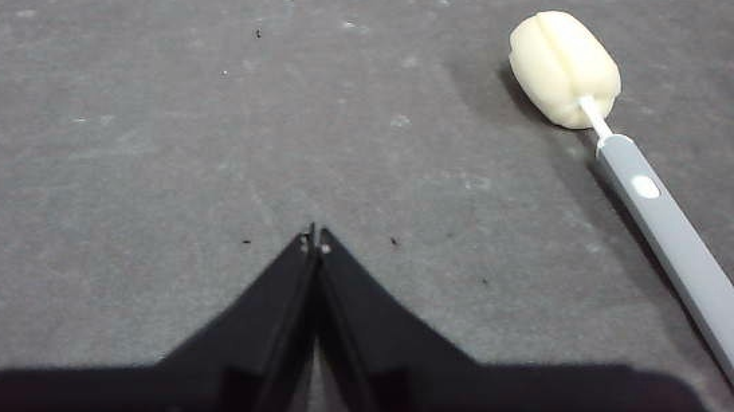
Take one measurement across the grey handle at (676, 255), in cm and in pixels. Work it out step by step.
Physical size ~ 1.9 cm
Edges: (663, 264), (701, 241)
Apparent size = sqrt((701 - 663)**2 + (264 - 241)**2) = 44 px
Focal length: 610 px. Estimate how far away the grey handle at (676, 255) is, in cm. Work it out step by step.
Distance from the camera = focal length * physical size / apparent size = 610 * 1.9 / 44 = 26.3 cm
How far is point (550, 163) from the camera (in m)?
0.346
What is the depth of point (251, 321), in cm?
9.0
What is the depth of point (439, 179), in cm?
33.4
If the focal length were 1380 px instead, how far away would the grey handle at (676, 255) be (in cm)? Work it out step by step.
Distance from the camera = focal length * physical size / apparent size = 1380 * 1.9 / 44 = 59.6 cm
